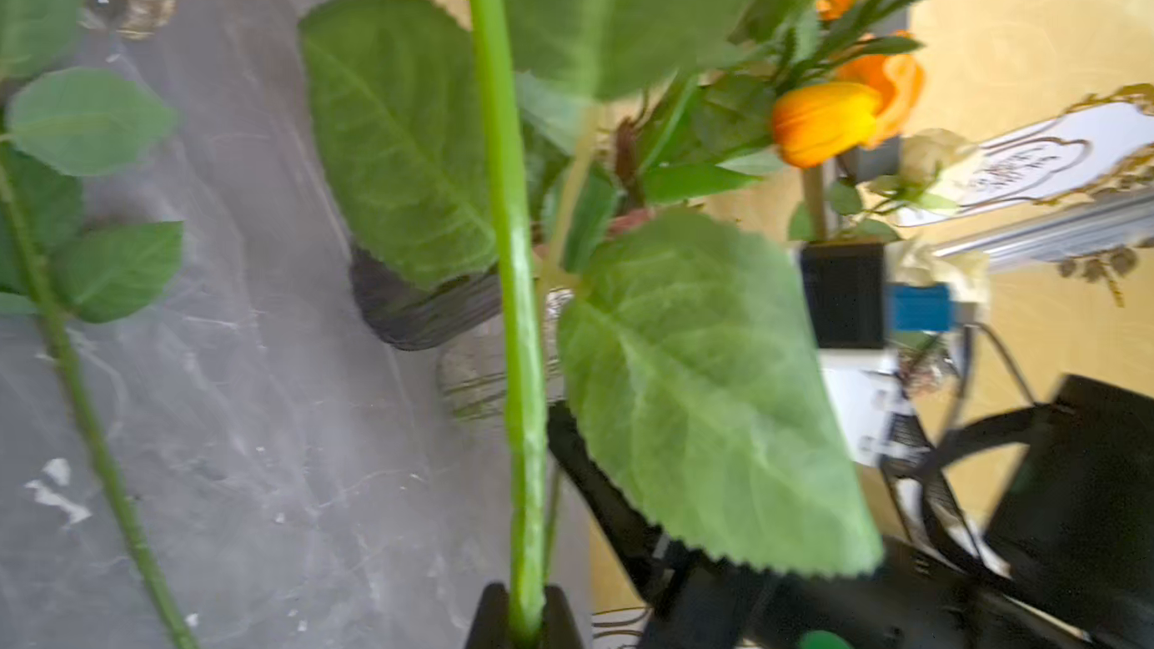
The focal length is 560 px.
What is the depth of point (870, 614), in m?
0.175
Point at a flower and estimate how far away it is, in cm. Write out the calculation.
Position in the image: (823, 118)
Opposite edges: (811, 86), (842, 150)
Size in pixels = sqrt((842 - 811)^2 + (150 - 86)^2) = 71 px
Real size ≈ 3.2 cm
Distance = focal length * real size / size in pixels = 560 * 3.2 / 71 = 25.2 cm
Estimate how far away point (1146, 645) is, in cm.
15.0
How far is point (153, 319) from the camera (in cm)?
26.0
